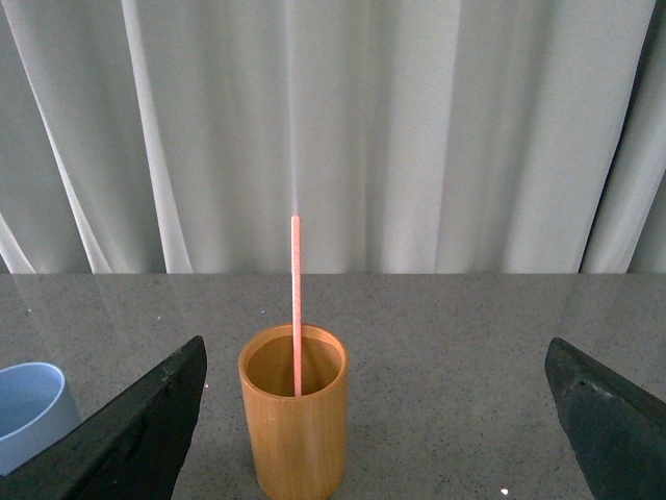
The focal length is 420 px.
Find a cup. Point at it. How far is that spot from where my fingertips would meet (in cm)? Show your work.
Where the fingertips would meet: at (365, 348), depth: about 10.0 cm
Cup: at (297, 432), depth: about 29.4 cm
Forward = object depth - fingertip depth = 29.4 - 10.0 = 19.4 cm
Right of the fingertips: about -3.3 cm
Down from the fingertips: about 10.4 cm
Straight-line distance = sqrt(forward^2 + right^2 + down^2) = sqrt(19.4^2 + (-3.3)^2 + 10.4^2) = 22.3 cm
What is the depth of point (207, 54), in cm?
51.0
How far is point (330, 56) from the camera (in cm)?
49.7
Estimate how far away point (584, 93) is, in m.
0.522
